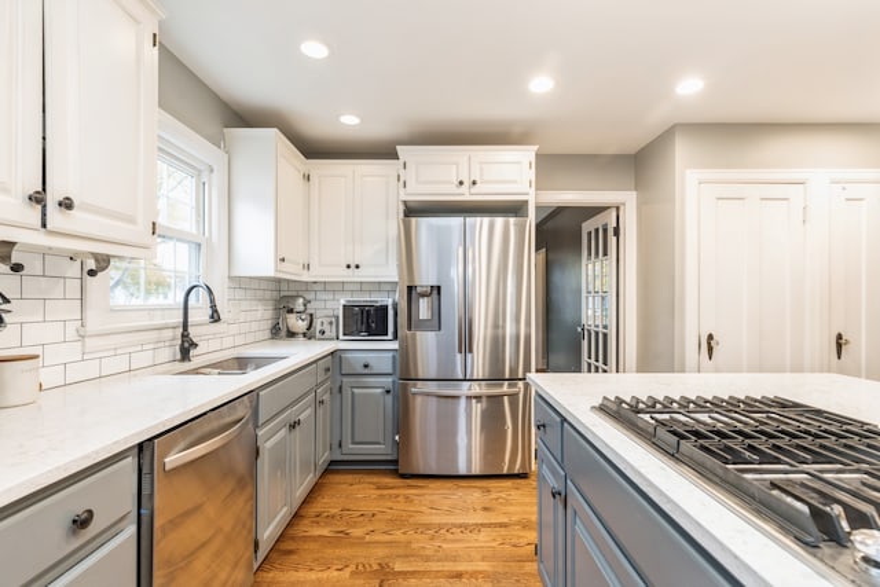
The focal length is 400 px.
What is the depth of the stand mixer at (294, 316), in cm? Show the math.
Opposite edges: (296, 295), (296, 337)
Physical span ≈ 33.2 cm
Apparent span = 337 - 295 = 42 px
Distance from the camera = focal length · physical span / apparent span = 400 · 33.2 / 42 = 316.2 cm
